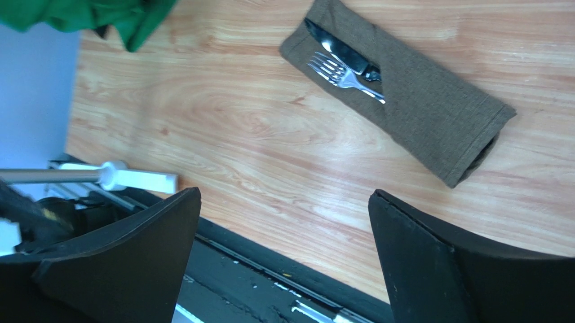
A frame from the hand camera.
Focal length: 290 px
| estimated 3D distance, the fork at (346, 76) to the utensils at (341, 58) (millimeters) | 21 |
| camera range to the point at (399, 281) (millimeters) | 108 |
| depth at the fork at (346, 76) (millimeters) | 331 |
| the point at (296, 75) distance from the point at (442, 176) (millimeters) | 212 |
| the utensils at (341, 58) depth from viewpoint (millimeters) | 331 |
